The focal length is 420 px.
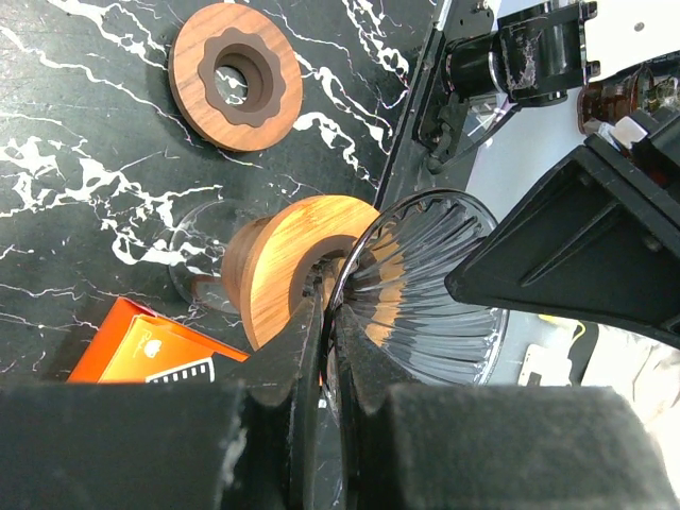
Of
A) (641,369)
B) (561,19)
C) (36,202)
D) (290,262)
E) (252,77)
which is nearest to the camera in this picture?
(290,262)

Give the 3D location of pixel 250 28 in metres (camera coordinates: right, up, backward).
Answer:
(-0.058, 0.163, -0.294)

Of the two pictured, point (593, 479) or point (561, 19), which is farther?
point (561, 19)

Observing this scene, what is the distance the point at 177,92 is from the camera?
27.1 cm

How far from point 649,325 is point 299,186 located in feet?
0.920

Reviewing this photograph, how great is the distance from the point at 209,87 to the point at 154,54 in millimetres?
45

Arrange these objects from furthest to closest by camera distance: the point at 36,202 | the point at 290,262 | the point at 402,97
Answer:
the point at 402,97 → the point at 36,202 → the point at 290,262

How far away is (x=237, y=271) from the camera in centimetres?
23.0

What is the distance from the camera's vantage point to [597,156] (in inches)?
5.50

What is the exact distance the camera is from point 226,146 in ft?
0.973

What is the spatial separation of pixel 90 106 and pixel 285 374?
0.261 meters

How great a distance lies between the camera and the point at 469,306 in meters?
0.206

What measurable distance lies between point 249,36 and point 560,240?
249 mm

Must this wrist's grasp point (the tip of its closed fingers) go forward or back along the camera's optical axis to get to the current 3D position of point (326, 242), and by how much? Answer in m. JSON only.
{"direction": "forward", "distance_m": 0.060}

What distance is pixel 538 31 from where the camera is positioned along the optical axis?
0.359 m

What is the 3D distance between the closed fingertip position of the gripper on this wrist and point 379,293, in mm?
70

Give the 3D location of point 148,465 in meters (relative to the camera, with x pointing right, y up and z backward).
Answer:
(-0.013, -0.015, -0.029)

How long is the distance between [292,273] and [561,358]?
2.391ft

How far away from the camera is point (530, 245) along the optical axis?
0.167m

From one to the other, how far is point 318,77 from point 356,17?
0.075 m

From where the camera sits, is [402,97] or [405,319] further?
[402,97]

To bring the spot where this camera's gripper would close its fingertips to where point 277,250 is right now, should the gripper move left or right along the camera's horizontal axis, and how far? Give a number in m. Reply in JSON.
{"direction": "left", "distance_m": 0.023}

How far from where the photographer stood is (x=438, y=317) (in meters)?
0.211

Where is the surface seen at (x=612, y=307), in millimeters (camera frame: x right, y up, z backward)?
(99, -18, -146)

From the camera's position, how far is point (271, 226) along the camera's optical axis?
0.195 metres

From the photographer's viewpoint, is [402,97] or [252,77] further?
[402,97]

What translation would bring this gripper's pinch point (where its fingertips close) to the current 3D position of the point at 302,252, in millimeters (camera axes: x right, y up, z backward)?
(-13, 22, -52)
